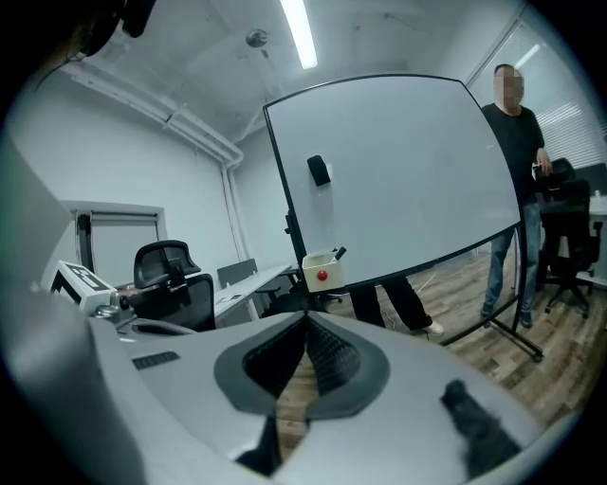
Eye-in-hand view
In terms of distance to the camera, between the whiteboard at (x=408, y=181) and the spot at (x=207, y=255) the larger belongs to the spot at (x=207, y=255).
The box at (x=321, y=270) and the whiteboard at (x=408, y=181) are 0.45 m apart.
The actual distance between the spot at (x=207, y=255) and the spot at (x=206, y=127) is close to 1.72 m.
Looking through the camera, the box at (x=321, y=270) is about 0.41 m away.
The z-distance from the camera to the spot at (x=292, y=209) is 0.53 m.
Of the spot at (x=221, y=188) and the spot at (x=195, y=231), nearest the camera position is the spot at (x=195, y=231).
The spot at (x=275, y=227) has a depth from the camera of 2.34 m.
